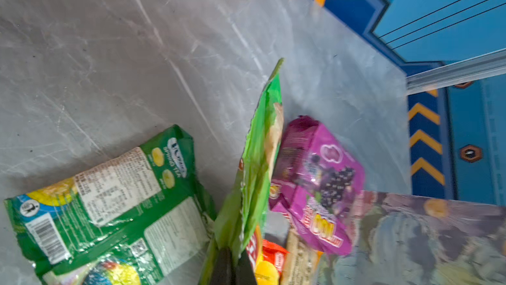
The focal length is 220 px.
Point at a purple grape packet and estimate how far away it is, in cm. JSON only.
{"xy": [317, 182], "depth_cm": 29.3}
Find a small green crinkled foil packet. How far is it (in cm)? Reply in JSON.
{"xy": [108, 229], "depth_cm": 19.2}
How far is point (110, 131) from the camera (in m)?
0.23
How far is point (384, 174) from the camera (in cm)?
53.0
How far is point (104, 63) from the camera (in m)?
0.23
